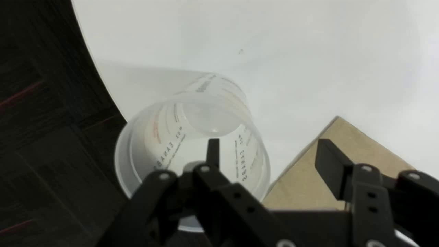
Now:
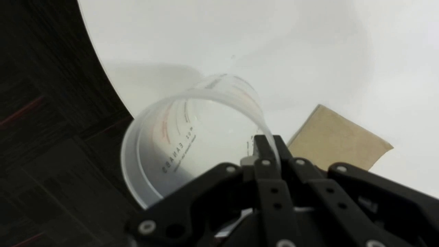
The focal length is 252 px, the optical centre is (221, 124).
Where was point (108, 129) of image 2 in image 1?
[107, 120]
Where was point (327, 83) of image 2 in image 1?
[350, 92]
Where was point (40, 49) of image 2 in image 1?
[45, 32]
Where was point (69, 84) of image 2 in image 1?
[71, 70]
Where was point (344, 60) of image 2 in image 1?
[373, 66]
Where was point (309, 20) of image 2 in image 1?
[338, 14]
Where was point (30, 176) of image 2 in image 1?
[24, 161]
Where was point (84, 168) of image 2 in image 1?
[79, 158]
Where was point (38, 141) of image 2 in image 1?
[35, 126]
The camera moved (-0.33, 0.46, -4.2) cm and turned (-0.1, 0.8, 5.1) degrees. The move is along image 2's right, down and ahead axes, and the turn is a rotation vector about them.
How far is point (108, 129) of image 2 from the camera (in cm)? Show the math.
In image 1: (107, 120)
Lens distortion: small
With the camera's turn undone = (107, 120) rotated by (0.1, -0.8, -5.1) degrees = (103, 130)
Parallax in x = 103 - 108 = -5 px, too small to triangulate
Estimated depth ≈ 115.2 cm
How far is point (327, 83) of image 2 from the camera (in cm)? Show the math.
In image 1: (350, 92)
Lens distortion: small
With the camera's turn undone = (350, 92) rotated by (0.1, -0.8, -5.1) degrees = (342, 81)
Parallax in x = 342 - 327 = 15 px
Pixels from centre = 342 - 221 = 121 px
Depth = (focal length · move right - pixels from centre · move ahead) / parallax = (252 · (-0.33) - 121 · (-4.2)) / 15 = (-83.16 - (-508.2)) / 15 = 425.04 / 15 = 28.3 cm
